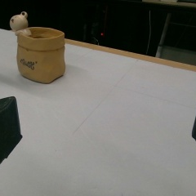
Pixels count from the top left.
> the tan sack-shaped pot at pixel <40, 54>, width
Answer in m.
0.079 metres
